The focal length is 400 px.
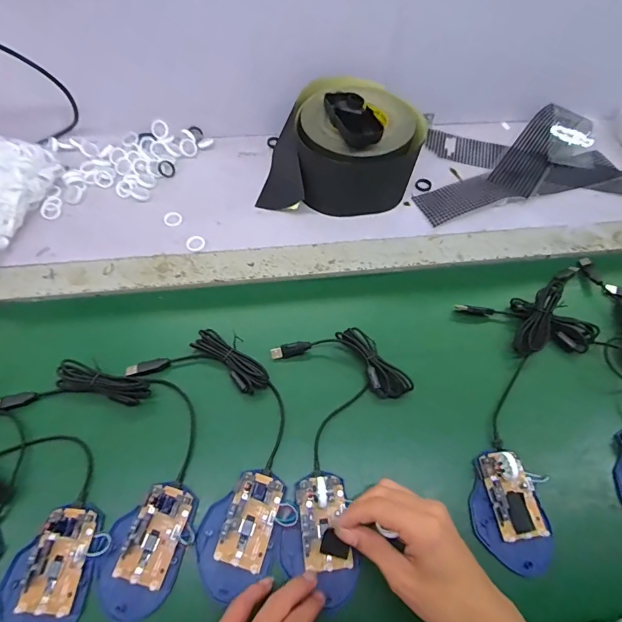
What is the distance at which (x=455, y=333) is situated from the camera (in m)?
0.500

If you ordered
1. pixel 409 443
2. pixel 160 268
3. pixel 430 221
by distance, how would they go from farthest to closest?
pixel 430 221
pixel 160 268
pixel 409 443

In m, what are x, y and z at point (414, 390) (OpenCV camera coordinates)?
(0.119, 0.091, 0.454)

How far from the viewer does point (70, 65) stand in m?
0.526

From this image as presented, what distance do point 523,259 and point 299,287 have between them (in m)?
0.323

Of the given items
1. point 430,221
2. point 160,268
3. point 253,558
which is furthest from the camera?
point 430,221

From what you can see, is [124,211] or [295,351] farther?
[124,211]

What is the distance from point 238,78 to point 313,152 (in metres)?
0.225

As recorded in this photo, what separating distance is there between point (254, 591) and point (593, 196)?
723mm

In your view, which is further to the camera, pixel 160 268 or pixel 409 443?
pixel 160 268

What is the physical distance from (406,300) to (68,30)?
546 millimetres

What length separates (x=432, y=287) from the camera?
533 millimetres

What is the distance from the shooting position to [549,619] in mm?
367

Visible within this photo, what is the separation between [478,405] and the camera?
44.7 centimetres

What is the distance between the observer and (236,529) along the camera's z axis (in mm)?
371

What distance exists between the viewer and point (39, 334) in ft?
1.580

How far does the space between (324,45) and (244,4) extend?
12.7cm

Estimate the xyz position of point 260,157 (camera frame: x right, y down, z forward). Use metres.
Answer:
(-0.082, -0.248, 0.640)

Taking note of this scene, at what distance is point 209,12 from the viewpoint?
22.05 inches

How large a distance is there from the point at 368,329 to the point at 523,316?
0.197 m

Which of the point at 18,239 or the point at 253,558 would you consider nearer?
the point at 253,558

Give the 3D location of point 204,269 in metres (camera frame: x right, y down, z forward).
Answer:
(-0.141, -0.055, 0.527)

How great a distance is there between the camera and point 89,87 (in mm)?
563
